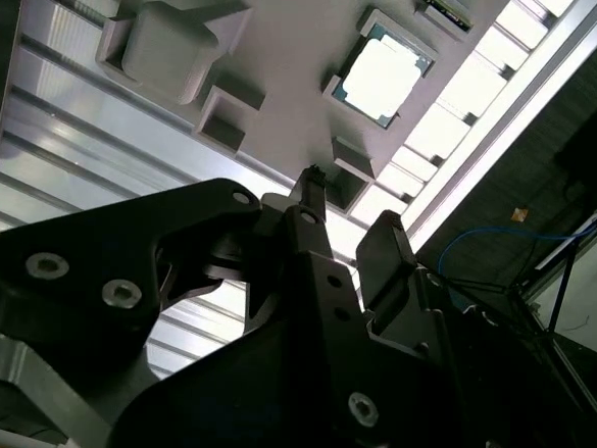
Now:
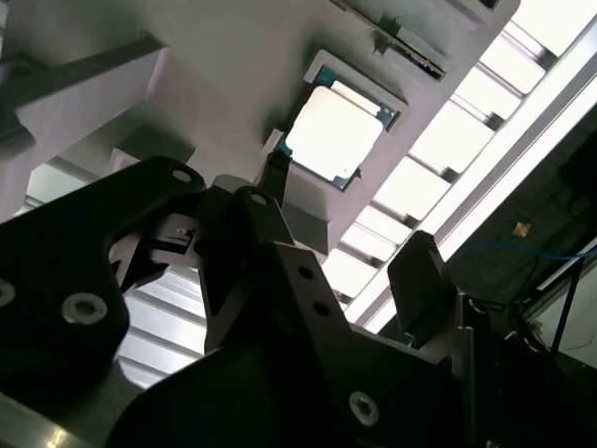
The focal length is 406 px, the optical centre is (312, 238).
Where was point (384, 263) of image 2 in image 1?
[413, 199]
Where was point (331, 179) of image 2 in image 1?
[376, 118]
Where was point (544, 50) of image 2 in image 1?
[547, 13]
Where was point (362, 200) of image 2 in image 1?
[399, 139]
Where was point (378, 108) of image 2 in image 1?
[417, 57]
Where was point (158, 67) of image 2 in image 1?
[242, 26]
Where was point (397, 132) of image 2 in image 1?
[431, 78]
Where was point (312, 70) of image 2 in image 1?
[367, 26]
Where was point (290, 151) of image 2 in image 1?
[345, 94]
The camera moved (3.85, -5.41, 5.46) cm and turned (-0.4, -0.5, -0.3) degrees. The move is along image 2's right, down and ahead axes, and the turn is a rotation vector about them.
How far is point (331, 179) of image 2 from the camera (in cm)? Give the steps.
In image 1: (376, 118)
Lens distortion: small
Without the rotation = (376, 118) rotated by (0.4, 0.5, 0.3) degrees = (380, 115)
Disparity in y = 115 - 179 = -64 px
Pixels from centre = 115 - 238 = -123 px
Depth = (focal length · move down - pixels from centre · move ahead) / disparity = (406 · (-5.41) - (-123) · 5.46) / (-64) = (-2196.46 - (-671.58)) / (-64) = -1524.88 / (-64) = 23.8 cm
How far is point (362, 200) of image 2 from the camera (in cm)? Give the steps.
In image 1: (399, 139)
Lens distortion: small
Without the rotation = (399, 139) rotated by (0.4, 0.5, 0.3) degrees = (403, 136)
Disparity in y = 136 - 200 = -64 px
Pixels from centre = 136 - 238 = -102 px
Depth = (focal length · move down - pixels from centre · move ahead) / disparity = (406 · (-5.41) - (-102) · 5.46) / (-64) = (-2196.46 - (-556.92)) / (-64) = -1639.54 / (-64) = 25.6 cm
